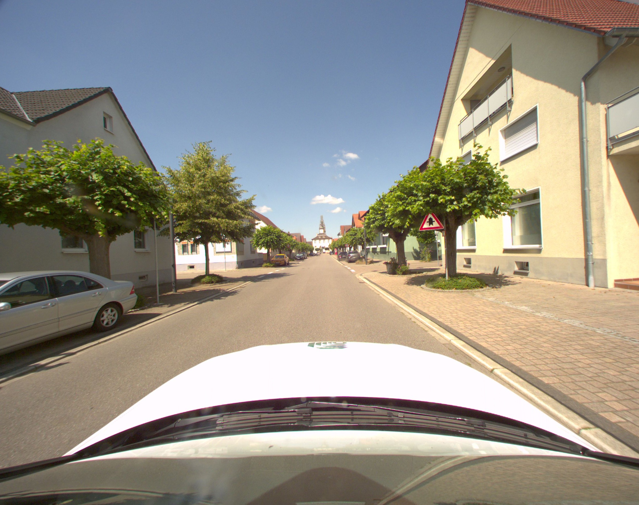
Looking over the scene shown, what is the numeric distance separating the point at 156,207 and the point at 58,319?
14.4 ft

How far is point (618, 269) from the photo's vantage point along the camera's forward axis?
6.63 meters

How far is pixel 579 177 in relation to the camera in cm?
715

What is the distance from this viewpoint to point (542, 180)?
27.4ft

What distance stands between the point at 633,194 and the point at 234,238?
16.6 meters

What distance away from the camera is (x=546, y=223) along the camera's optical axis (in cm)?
829

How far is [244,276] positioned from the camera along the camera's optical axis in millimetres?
18093

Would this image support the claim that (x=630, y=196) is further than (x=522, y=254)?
No

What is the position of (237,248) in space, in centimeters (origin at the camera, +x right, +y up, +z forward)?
(-1018, 27, 2820)

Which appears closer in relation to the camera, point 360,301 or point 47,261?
point 360,301

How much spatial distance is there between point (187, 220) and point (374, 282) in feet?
38.1

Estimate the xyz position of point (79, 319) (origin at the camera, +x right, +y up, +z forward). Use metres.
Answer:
(-4.86, -1.35, 4.76)

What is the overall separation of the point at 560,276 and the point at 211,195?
14.8 metres

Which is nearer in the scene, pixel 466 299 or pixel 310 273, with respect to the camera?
pixel 466 299

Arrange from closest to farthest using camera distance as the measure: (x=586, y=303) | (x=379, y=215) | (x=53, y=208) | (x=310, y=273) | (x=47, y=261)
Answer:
(x=586, y=303)
(x=53, y=208)
(x=47, y=261)
(x=379, y=215)
(x=310, y=273)

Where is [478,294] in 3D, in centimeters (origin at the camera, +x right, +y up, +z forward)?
(475, -130, 736)

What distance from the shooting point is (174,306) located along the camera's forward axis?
7.79 meters

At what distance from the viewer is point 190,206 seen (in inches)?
499

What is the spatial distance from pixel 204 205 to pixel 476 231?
46.8 ft

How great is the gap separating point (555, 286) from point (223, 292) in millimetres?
11914

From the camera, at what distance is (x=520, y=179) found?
9251 millimetres

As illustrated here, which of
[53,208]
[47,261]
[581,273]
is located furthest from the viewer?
[47,261]

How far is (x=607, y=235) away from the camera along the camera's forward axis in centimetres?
664
